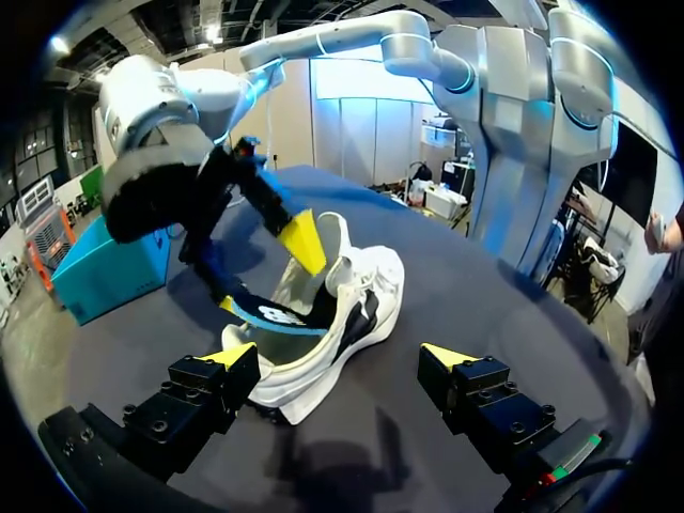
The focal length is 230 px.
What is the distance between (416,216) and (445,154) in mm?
2592

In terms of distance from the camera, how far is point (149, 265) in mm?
322

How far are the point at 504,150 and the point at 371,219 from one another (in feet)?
1.58

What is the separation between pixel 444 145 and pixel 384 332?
3.00 metres

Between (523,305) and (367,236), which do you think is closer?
(523,305)

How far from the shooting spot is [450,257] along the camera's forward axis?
0.42 meters

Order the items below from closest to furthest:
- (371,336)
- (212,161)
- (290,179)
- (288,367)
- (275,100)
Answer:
1. (212,161)
2. (288,367)
3. (371,336)
4. (290,179)
5. (275,100)

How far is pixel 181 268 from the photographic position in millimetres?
408

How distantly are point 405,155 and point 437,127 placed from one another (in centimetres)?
61.5

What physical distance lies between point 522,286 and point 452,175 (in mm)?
2383

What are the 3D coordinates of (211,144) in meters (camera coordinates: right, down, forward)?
(-0.108, -0.098, 0.148)

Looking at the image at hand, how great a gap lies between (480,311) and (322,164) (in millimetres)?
2283

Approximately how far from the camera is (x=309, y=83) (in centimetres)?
166.4

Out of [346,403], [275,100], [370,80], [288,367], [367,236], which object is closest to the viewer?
[288,367]

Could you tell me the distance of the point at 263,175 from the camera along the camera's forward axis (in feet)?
0.51

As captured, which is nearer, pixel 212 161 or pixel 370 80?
pixel 212 161

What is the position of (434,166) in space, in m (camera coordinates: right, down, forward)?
(1.283, -1.302, 2.694)

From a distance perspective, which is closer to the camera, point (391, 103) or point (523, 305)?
point (523, 305)

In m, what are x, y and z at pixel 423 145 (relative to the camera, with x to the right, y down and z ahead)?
(1.160, -1.610, 2.693)

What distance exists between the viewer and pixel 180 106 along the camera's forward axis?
0.427 ft

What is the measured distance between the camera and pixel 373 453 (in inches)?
6.39

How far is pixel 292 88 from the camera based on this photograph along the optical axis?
163.5cm

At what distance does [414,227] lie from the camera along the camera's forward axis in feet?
1.70
